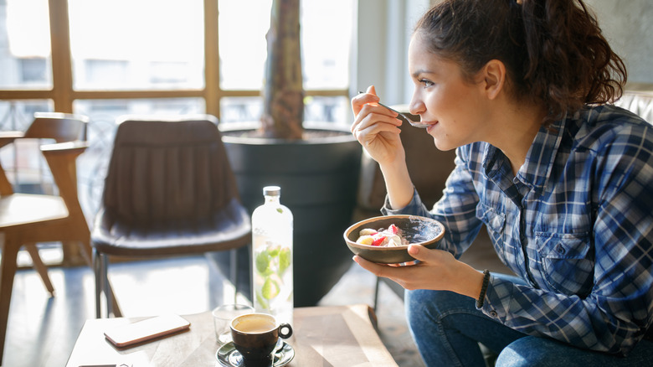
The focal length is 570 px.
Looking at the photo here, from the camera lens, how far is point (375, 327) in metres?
1.30

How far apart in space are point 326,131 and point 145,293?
3.71ft

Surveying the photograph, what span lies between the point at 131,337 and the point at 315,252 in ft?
3.87

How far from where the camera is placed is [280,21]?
2.34 metres

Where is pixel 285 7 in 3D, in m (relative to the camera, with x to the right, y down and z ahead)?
(-0.17, -0.72, 2.33)

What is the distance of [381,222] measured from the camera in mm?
1189

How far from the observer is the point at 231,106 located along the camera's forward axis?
3.19m

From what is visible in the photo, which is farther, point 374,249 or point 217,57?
point 217,57

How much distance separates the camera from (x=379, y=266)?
3.27 feet

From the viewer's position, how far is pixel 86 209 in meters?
3.09

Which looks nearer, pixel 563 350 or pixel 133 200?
pixel 563 350

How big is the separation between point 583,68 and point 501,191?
32cm

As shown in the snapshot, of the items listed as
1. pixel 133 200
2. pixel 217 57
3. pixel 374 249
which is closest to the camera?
pixel 374 249

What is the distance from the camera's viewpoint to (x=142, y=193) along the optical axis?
2271 mm

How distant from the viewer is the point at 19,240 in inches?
78.1

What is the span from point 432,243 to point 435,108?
27 centimetres

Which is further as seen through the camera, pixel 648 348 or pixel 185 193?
pixel 185 193

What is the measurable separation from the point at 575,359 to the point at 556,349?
0.03 metres

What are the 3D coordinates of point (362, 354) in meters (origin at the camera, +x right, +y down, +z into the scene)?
(0.07, 0.34, 1.14)

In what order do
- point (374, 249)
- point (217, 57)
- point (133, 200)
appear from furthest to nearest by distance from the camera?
point (217, 57)
point (133, 200)
point (374, 249)

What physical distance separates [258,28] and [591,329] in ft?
8.41

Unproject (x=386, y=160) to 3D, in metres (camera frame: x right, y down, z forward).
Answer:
(0.14, -0.05, 1.33)

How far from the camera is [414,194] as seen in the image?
4.49 ft
